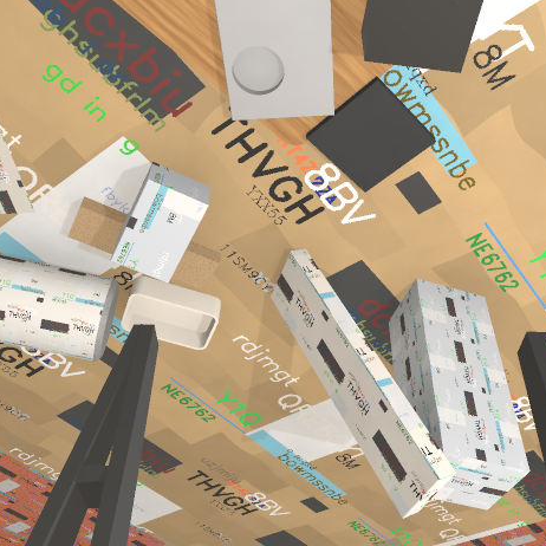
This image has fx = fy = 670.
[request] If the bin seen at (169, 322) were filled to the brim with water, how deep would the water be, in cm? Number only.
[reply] 2.0
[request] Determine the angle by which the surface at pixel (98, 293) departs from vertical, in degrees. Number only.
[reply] 7
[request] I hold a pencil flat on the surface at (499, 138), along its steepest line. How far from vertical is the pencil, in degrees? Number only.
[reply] 90
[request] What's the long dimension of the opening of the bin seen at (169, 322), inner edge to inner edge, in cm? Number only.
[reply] 7.7
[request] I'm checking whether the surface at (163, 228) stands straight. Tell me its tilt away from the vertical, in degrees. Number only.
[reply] 78
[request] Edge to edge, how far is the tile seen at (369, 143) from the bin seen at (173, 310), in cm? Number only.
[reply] 18.0
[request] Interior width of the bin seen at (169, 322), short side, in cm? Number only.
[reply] 4.7
